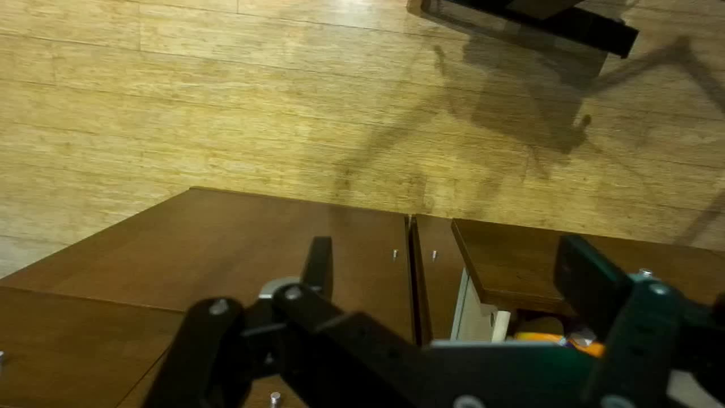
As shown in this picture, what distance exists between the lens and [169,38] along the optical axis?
4.175 ft

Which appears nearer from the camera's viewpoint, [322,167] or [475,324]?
[475,324]

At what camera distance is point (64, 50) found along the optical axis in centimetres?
131.1

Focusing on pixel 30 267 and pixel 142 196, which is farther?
pixel 142 196

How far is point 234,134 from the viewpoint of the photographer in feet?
4.37

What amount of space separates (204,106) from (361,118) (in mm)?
501

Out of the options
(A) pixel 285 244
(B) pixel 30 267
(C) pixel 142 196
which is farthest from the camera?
(C) pixel 142 196

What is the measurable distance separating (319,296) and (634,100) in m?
1.39

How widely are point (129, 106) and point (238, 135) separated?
0.36 metres

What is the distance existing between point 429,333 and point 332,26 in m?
0.93

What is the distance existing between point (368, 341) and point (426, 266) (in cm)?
85.7

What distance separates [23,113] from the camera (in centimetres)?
137.8

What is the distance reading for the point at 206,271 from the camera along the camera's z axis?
81.5 centimetres

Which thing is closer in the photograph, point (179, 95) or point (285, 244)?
point (285, 244)

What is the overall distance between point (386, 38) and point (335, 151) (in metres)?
0.37

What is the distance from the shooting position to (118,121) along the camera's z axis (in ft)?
4.44

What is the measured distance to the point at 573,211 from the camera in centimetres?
132.6

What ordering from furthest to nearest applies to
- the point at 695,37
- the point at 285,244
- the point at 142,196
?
the point at 142,196, the point at 695,37, the point at 285,244

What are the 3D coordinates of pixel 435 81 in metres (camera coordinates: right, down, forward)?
(0.212, -0.373, 1.243)

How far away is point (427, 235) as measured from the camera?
3.734 ft

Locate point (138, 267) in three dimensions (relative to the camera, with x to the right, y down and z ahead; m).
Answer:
(-0.433, 0.118, 0.798)

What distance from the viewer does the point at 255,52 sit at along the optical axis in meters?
1.26

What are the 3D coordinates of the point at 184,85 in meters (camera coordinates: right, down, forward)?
(-0.563, -0.378, 1.305)
